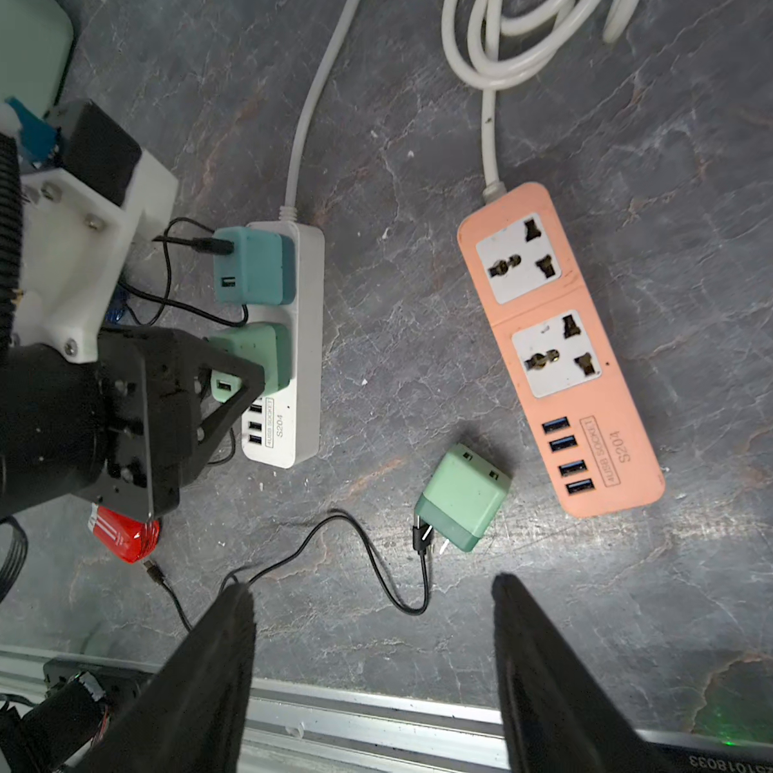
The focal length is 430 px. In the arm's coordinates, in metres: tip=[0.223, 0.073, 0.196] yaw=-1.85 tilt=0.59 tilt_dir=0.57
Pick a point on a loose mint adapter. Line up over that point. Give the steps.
Loose mint adapter: pixel (462, 495)
Going straight down, the gripper lands at: (509, 438)
Offset right in the picture ≈ -0.022 m
Offset up in the picture ≈ -0.029 m
Picture right, in the arm's axes = (cos(yaw), sin(yaw)) = (cos(-1.85), sin(-1.85)) = (-0.276, -0.961)
Picture up, in the arm's axes = (-sin(yaw), cos(yaw)) = (0.961, -0.276)
Move = offset right · picture right + offset up · picture up = -0.022 · (-0.276, -0.961) + (-0.029) · (0.961, -0.276) = (-0.022, 0.029) m
Goal = tip + move = (0.223, 0.073) + (-0.022, 0.029) = (0.201, 0.102) m
Distance to move = √((-0.022)² + 0.029²) = 0.036 m
Lined up before the move (within 0.02 m)? 0.036 ≥ 0.02, so no
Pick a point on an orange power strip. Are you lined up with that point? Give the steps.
Orange power strip: pixel (559, 348)
Going straight down, the gripper lands at: (509, 438)
Offset right in the picture ≈ 0.028 m
Offset up in the picture ≈ 0.053 m
Picture right, in the arm's axes = (cos(yaw), sin(yaw)) = (cos(-1.85), sin(-1.85)) = (-0.276, -0.961)
Picture up, in the arm's axes = (-sin(yaw), cos(yaw)) = (0.961, -0.276)
Move = offset right · picture right + offset up · picture up = 0.028 · (-0.276, -0.961) + 0.053 · (0.961, -0.276) = (0.043, -0.042) m
Goal = tip + move = (0.223, 0.073) + (0.043, -0.042) = (0.266, 0.031) m
Distance to move = √(0.043² + (-0.042)²) = 0.060 m
Lined up (within 0.02 m)? 0.060 ≥ 0.02, so no
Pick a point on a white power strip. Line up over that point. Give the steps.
White power strip: pixel (305, 335)
Going straight down, the gripper lands at: (509, 438)
Offset right in the picture ≈ -0.136 m
Offset up in the picture ≈ 0.057 m
Picture right, in the arm's axes = (cos(yaw), sin(yaw)) = (cos(-1.85), sin(-1.85)) = (-0.276, -0.961)
Picture up, in the arm's axes = (-sin(yaw), cos(yaw)) = (0.961, -0.276)
Move = offset right · picture right + offset up · picture up = -0.136 · (-0.276, -0.961) + 0.057 · (0.961, -0.276) = (0.092, 0.115) m
Goal = tip + move = (0.223, 0.073) + (0.092, 0.115) = (0.315, 0.188) m
Distance to move = √(0.092² + 0.115²) = 0.147 m
Lined up before the move (within 0.02 m)? 0.147 ≥ 0.02, so no
